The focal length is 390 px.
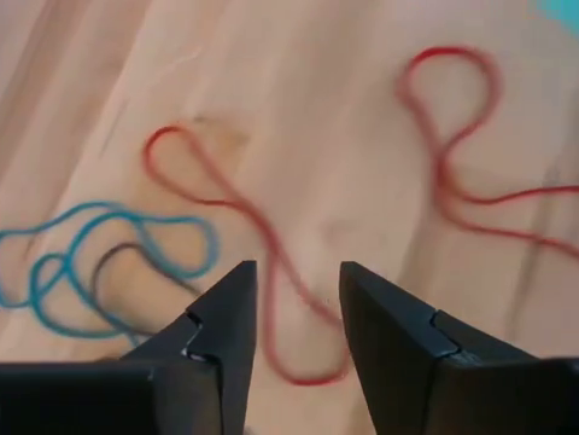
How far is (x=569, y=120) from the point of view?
0.171m

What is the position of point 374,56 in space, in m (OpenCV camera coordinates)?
(0.041, -0.078, 0.192)

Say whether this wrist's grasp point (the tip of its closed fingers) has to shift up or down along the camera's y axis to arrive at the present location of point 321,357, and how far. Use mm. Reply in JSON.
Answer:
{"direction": "down", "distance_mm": 41}

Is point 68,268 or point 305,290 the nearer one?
point 305,290

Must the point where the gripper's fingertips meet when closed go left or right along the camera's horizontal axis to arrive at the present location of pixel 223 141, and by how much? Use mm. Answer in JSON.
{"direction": "left", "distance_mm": 38}

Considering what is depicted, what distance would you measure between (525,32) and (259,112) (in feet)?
0.417

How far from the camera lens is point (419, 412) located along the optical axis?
0.067 meters

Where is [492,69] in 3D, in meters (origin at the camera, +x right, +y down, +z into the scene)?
(0.092, -0.067, 0.181)

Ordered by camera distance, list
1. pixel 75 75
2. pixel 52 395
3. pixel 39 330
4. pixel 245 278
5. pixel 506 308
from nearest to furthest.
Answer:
pixel 52 395, pixel 245 278, pixel 506 308, pixel 39 330, pixel 75 75

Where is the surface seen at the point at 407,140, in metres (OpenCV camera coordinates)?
(0.053, -0.035, 0.181)

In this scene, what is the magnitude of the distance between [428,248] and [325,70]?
99 millimetres

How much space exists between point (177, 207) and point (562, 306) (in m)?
0.170

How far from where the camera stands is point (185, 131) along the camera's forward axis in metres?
0.202

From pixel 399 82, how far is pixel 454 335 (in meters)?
0.148

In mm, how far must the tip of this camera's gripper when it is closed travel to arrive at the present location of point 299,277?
67

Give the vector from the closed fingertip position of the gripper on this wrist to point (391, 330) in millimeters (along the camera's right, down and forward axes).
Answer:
(14, 3, -35)

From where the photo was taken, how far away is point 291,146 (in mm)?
190

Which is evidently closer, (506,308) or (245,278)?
(245,278)

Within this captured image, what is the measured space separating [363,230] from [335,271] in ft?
0.072

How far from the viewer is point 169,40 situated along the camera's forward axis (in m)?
0.215

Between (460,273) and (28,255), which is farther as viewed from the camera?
(28,255)

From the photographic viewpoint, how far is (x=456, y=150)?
0.578ft

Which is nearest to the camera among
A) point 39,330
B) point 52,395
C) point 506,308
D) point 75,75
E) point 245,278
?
point 52,395

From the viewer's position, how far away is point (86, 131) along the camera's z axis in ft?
0.697

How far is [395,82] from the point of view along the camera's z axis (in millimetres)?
188

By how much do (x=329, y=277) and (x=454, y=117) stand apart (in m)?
0.091

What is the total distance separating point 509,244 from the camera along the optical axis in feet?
0.539
